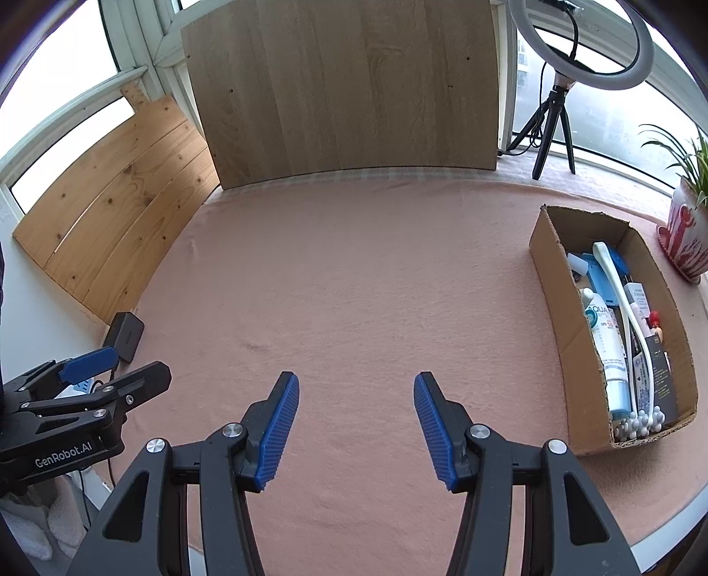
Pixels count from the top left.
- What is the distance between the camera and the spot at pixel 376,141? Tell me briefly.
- Estimated at 40.6 centimeters.
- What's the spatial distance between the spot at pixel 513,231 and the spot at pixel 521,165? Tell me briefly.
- roughly 23.7 centimeters
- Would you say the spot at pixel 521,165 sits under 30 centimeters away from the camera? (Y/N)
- N
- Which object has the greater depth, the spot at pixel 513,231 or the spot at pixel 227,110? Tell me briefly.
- It would be the spot at pixel 227,110.
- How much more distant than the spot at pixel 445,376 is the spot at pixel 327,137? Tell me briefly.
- Just about 18.6 centimeters.
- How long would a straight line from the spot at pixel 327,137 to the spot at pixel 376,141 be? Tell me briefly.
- About 8.6 centimeters apart.
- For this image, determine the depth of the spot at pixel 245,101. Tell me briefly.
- Somewhere near 36.4 centimeters.
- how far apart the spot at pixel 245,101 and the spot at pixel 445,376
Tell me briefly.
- Best guess: 53.5 centimeters.
